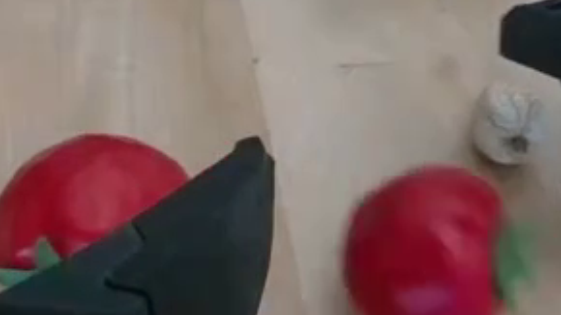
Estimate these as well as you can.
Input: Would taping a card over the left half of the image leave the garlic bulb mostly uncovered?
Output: Yes
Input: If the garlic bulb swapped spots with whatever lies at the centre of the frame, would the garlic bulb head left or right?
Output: Left
